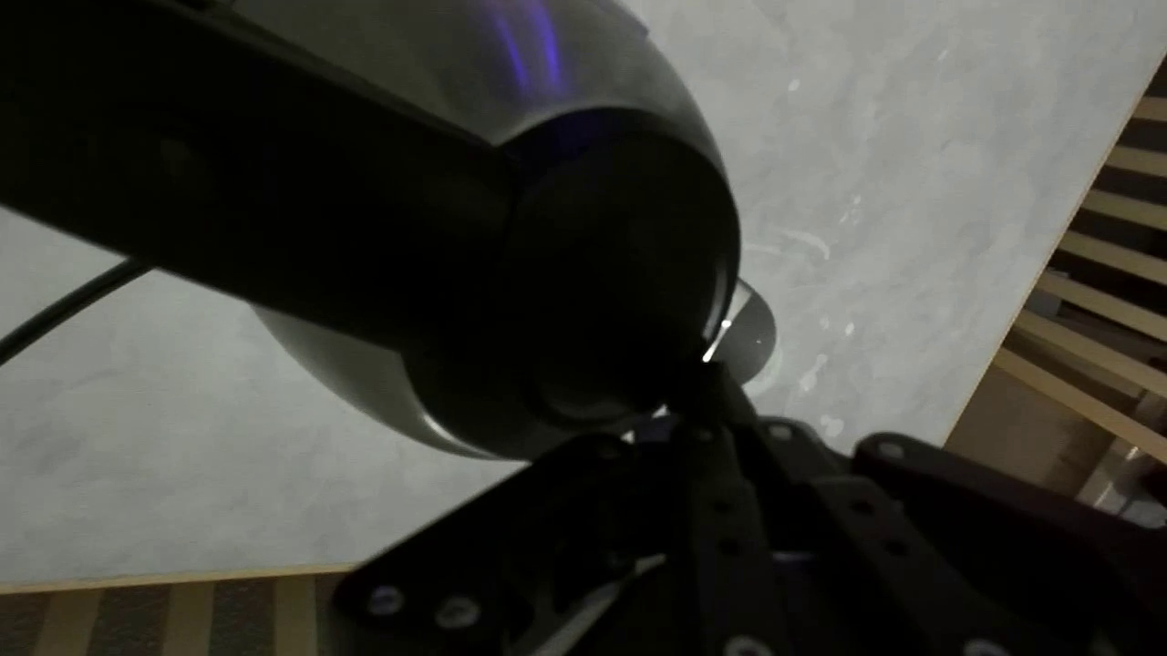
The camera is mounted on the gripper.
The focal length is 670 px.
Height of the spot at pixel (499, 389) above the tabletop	23.4 cm
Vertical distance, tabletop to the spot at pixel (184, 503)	0.0 cm
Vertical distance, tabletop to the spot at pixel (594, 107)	22.3 cm
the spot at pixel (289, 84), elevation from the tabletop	23.1 cm
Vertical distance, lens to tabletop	34.9 cm
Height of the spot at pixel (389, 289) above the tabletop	23.6 cm
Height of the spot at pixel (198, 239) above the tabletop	23.5 cm
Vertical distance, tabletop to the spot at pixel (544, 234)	23.4 cm
